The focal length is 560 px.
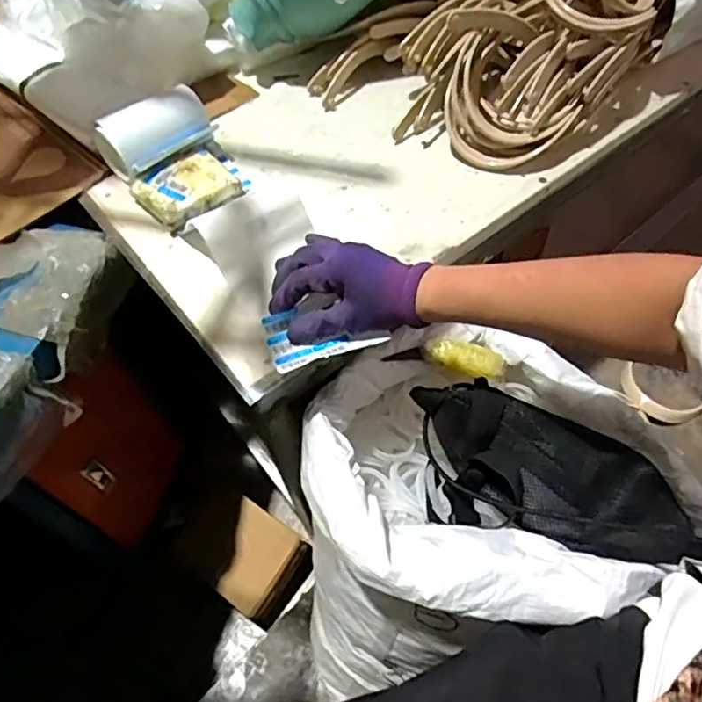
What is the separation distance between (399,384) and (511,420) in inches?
5.49

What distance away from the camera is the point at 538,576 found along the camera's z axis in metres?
0.481

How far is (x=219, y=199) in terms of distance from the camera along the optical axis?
2.095ft

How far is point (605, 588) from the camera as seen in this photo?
48.8cm

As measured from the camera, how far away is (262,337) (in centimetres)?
53.8

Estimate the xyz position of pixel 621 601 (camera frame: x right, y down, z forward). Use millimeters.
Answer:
(232, 211, 484)

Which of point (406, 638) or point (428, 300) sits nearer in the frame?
point (428, 300)

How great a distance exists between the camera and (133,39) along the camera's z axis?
67.4cm

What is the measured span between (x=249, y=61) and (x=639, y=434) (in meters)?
0.705

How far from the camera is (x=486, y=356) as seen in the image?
0.656 metres

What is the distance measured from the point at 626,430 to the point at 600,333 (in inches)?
8.46

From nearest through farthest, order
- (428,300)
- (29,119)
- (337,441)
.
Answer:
(428,300) → (337,441) → (29,119)

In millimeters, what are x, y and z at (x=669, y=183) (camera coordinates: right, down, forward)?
(1074, -563, 1767)

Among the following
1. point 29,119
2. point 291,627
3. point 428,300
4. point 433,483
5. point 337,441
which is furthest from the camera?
point 291,627

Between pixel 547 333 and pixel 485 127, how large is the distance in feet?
1.005

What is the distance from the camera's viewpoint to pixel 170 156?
0.649 meters

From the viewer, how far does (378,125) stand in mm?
721

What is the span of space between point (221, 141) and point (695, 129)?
4.766 ft

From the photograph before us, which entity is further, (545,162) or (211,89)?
(211,89)

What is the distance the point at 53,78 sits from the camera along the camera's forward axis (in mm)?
737

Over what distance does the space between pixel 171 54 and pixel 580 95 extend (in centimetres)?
51.3

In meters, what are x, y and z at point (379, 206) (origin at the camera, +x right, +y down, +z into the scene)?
(0.035, -0.167, 0.635)

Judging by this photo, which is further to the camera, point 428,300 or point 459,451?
point 459,451
